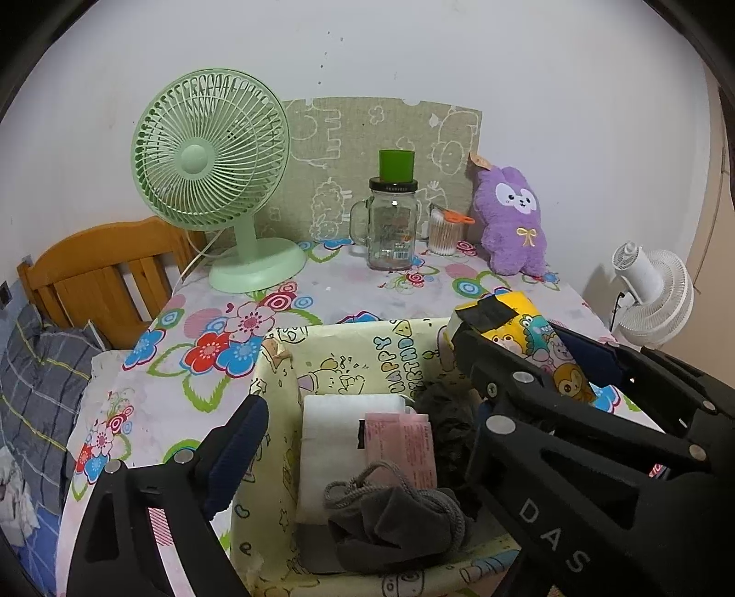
- range the green fan at [206, 152] to the box at [275, 459]: 12.1 inches
- depth to the box at [275, 459]: 5.2 inches
- the green fan at [206, 152] depth value: 9.2 inches
- depth at pixel [201, 143]: 8.8 inches
- Euclidean distance pixel [325, 456] to pixel [288, 184]: 19.2 inches
- estimated 3D distance, pixel [275, 168] to pixel [201, 143]: 3.9 inches
- pixel [310, 306] or pixel [506, 249] nearer camera: pixel [310, 306]
